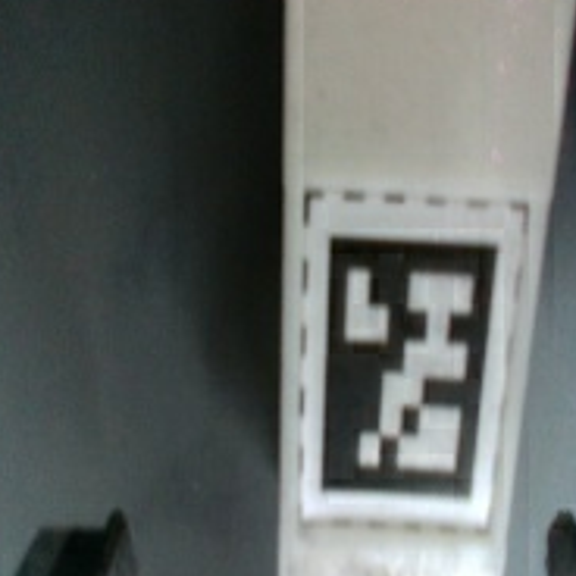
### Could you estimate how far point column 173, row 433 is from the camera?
around 0.097 m

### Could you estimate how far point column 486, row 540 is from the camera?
around 0.065 m

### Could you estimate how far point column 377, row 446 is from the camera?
around 0.063 m

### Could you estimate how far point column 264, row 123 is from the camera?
around 0.085 m

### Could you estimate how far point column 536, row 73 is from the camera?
around 0.054 m

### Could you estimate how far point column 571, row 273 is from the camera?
around 0.089 m

